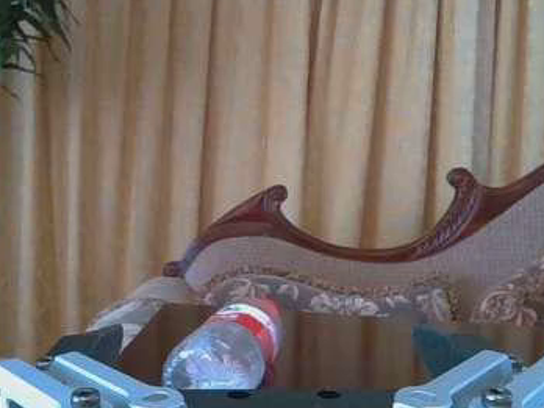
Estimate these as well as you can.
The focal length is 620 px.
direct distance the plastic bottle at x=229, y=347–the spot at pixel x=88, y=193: 2.14m
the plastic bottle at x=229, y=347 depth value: 0.46m
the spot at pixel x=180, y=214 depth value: 2.48m
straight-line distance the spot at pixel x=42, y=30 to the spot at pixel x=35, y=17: 0.05m
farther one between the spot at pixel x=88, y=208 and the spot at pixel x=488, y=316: the spot at pixel x=88, y=208
